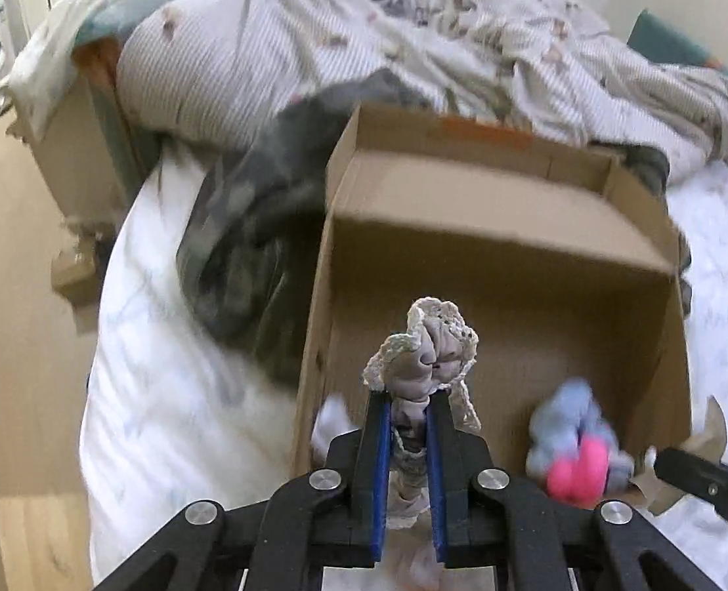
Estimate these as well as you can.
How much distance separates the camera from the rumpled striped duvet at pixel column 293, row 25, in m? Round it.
around 0.49 meters
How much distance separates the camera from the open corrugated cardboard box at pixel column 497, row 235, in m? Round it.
around 0.26 meters
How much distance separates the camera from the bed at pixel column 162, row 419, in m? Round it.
around 0.30 meters
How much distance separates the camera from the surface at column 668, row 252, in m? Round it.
around 0.27 meters
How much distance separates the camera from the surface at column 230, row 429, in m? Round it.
around 0.30 meters
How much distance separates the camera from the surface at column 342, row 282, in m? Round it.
around 0.35 meters
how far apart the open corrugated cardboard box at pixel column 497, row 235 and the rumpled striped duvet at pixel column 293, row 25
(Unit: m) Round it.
around 0.47 meters
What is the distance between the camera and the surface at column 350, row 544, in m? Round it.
around 0.07 meters
